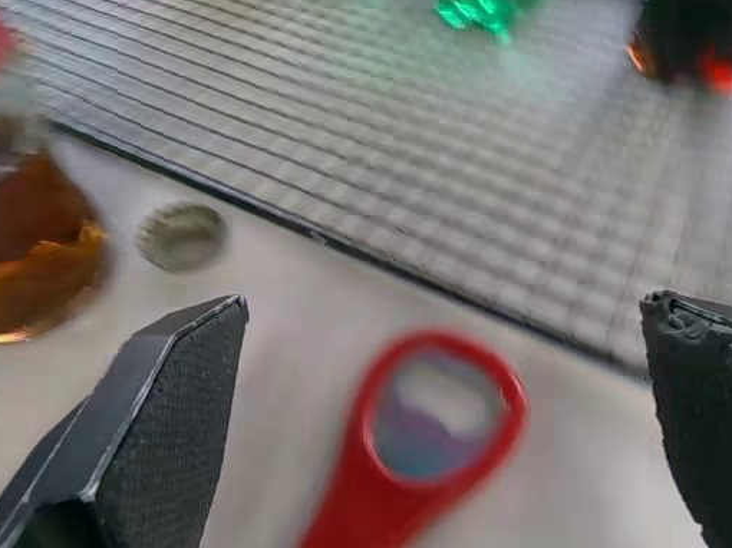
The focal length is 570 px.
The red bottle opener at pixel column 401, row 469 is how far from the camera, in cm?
14.4cm
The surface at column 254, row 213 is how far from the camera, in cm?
20.9cm
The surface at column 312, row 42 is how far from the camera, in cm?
29.3cm
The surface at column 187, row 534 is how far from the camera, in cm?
7.5cm
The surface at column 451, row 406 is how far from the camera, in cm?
15.6cm
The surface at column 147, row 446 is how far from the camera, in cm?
6.6cm
